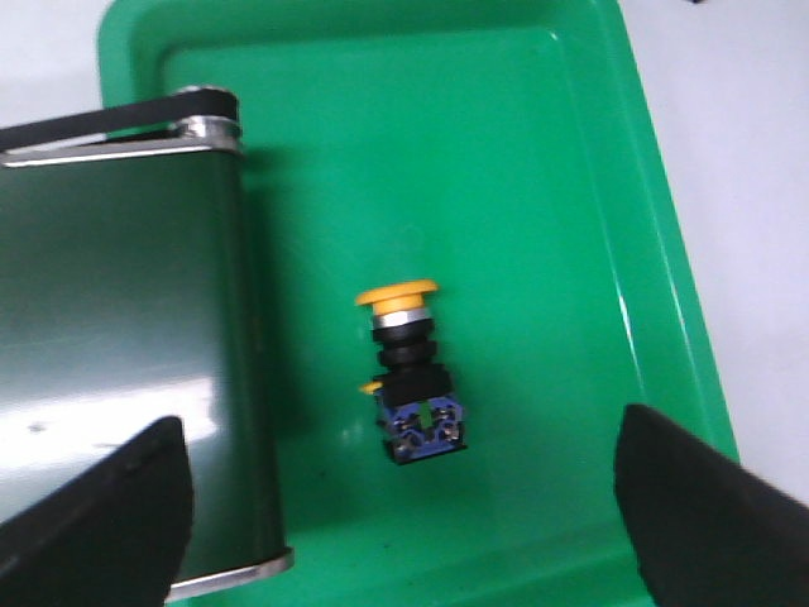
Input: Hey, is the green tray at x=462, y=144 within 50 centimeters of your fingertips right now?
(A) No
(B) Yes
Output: (B)
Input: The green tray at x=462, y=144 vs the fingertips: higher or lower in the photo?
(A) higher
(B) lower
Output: (A)
